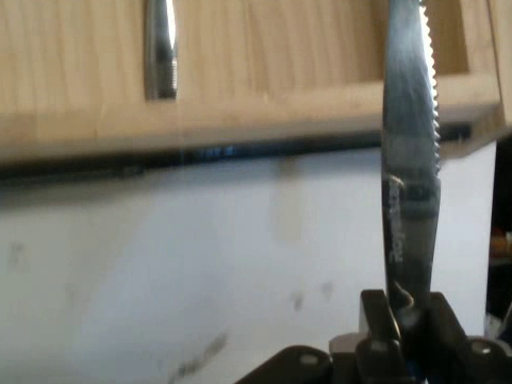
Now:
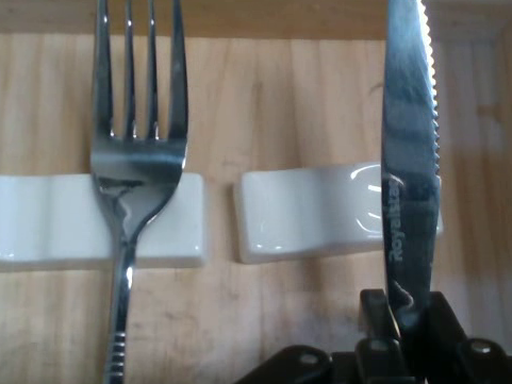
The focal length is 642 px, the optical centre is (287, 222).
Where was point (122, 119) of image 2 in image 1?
out of view
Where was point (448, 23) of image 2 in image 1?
out of view
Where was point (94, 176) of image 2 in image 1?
out of view
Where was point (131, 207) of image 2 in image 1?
out of view
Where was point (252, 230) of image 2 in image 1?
out of view
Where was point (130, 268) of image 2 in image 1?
out of view
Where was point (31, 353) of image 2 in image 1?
out of view
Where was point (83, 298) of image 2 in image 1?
out of view
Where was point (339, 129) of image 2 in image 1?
out of view
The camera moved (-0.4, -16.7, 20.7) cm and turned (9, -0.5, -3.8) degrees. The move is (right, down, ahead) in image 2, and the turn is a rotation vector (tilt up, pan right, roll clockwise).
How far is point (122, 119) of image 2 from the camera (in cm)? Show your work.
In image 1: out of view, so can't triangulate
Depth by eye: about 22.6 cm
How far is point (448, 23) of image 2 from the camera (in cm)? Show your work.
In image 1: out of view, so can't triangulate
Depth by eye: about 26.1 cm
